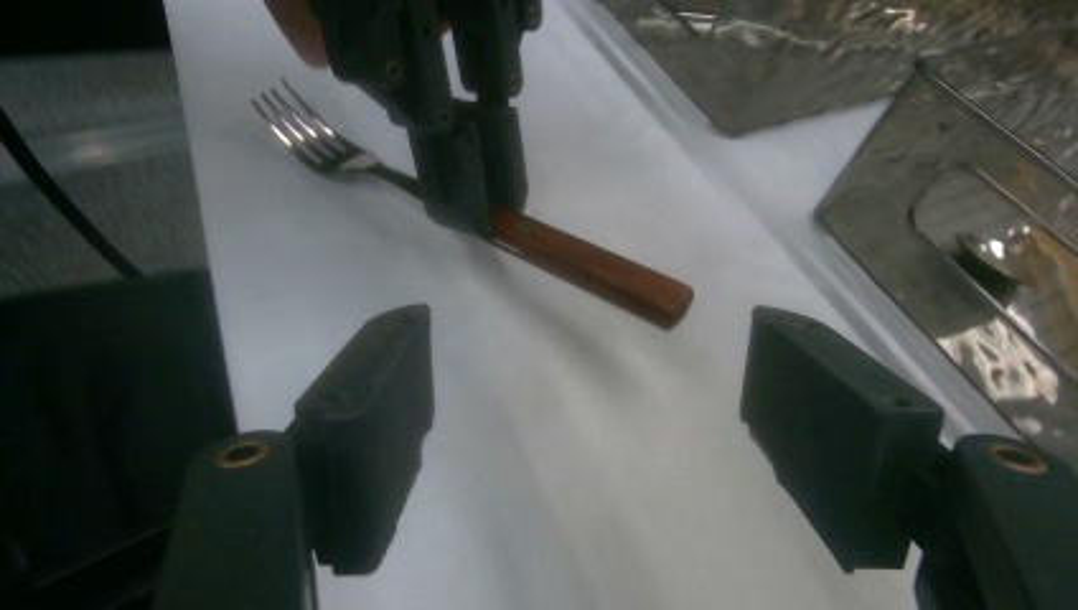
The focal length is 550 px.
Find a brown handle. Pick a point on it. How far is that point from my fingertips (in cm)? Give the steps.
Where the fingertips would meet: at (581, 337), depth ≈ 11.2 cm
Brown handle: at (619, 280), depth ≈ 17.5 cm
Ahead = object depth − fingertip depth = 17.5 − 11.2 = 6.3 cm
Right of the fingertips ≈ 1.7 cm
Down from the fingertips ≈ -1.4 cm
Total distance = √(ahead² + right² + down²) = √(6.3² + 1.7² + (-1.4)²) = 6.7 cm
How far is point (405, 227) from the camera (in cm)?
22.2
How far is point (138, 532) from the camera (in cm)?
22.0
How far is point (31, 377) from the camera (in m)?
0.264
